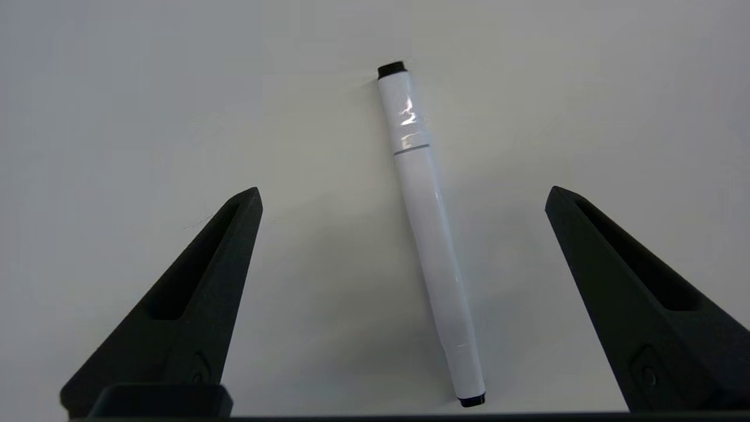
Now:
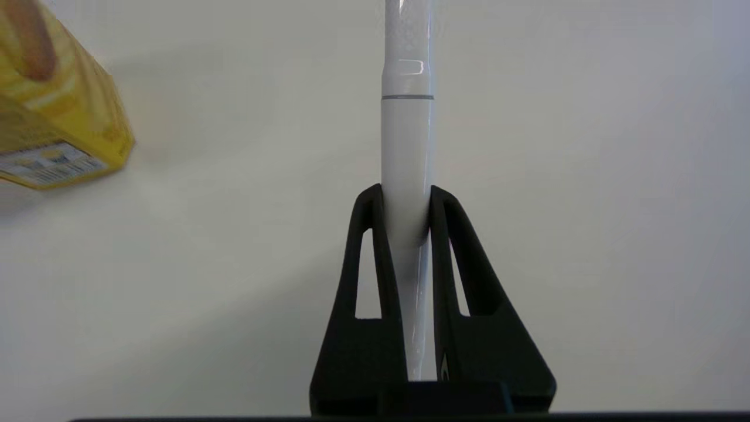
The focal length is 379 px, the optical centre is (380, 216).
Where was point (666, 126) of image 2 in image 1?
out of view
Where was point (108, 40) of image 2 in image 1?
out of view
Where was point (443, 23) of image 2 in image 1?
out of view
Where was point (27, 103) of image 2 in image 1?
out of view
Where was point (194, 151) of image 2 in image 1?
out of view
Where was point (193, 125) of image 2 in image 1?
out of view
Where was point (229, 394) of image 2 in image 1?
out of view
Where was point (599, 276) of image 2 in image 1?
out of view
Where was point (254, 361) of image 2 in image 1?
out of view
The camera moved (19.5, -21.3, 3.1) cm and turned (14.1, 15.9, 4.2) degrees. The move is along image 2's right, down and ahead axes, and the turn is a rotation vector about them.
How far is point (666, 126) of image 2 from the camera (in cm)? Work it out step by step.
Match in image 1: out of view, so can't triangulate
Estimated depth: about 28.6 cm
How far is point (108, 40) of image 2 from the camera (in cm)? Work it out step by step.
Match in image 1: out of view, so can't triangulate
Estimated depth: about 21.5 cm
